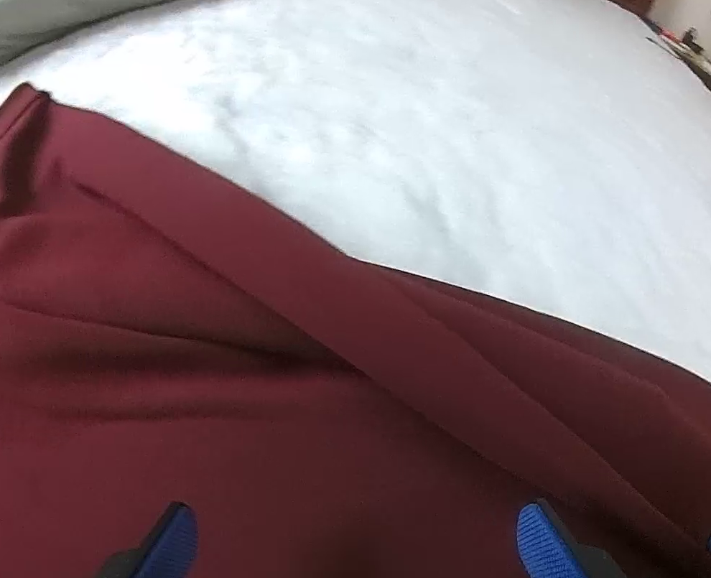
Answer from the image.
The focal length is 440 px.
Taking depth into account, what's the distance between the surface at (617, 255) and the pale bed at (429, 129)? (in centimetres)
18.3
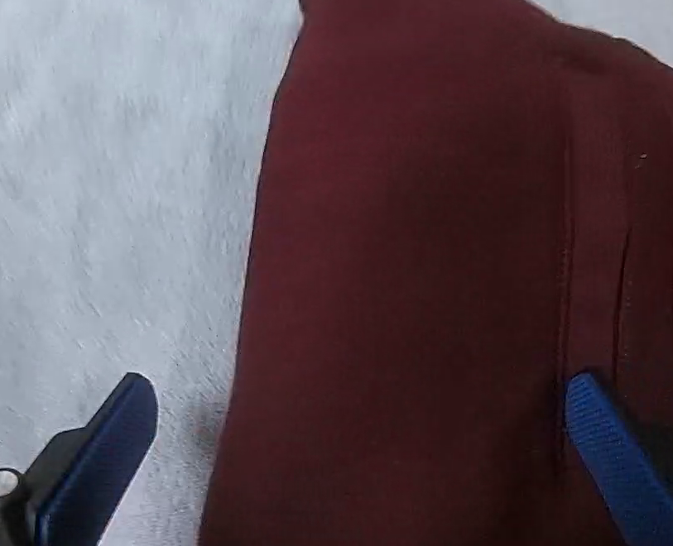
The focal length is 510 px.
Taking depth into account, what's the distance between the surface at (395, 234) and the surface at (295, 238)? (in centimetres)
2.6
